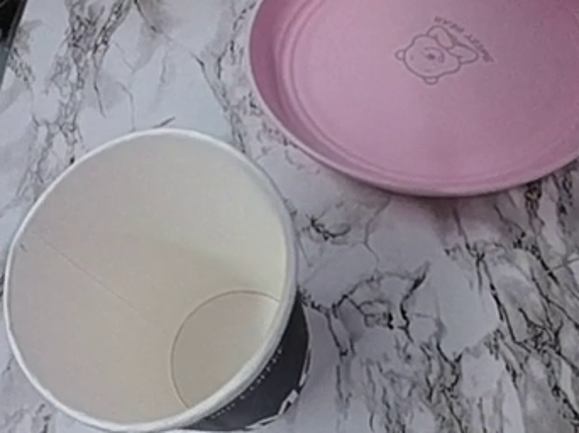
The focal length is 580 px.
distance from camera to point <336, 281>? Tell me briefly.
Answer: It's about 25.7 centimetres away.
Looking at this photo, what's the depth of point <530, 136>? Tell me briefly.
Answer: That's 26.6 centimetres.
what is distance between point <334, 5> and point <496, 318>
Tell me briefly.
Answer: Best guess: 20.2 centimetres.
